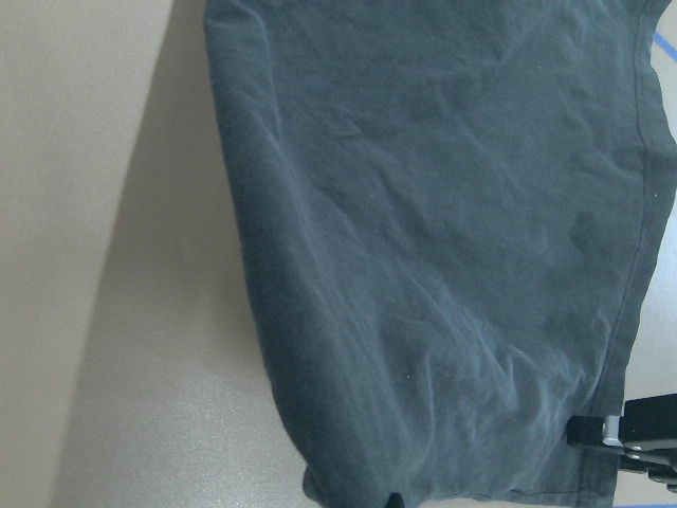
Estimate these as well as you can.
<question>quick check: the spot at x=106, y=422 or the spot at x=262, y=491 closer to cam?</question>
<answer>the spot at x=106, y=422</answer>
<question>Is the spot at x=230, y=448 more than 50 centimeters from where the picture was taken?</question>
<answer>no</answer>
<question>Range to the spot at x=407, y=169? Measure in cm.</question>
<answer>26.5 centimeters</answer>
